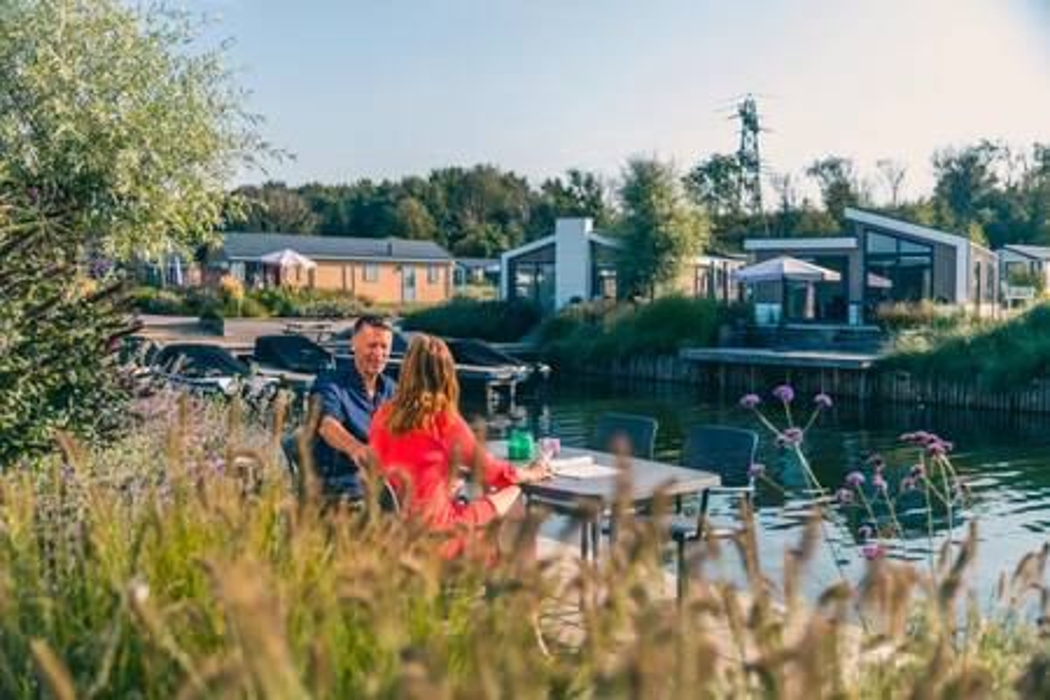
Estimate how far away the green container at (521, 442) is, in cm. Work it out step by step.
Edges: (520, 427), (520, 462)
Actual size ≈ 18.5 cm
Size in pixels = 462 - 427 = 35 px
Focal length ≈ 1190 px
Depth = focal length × actual size / size in pixels = 1190 × 18.5 / 35 = 629.0 cm
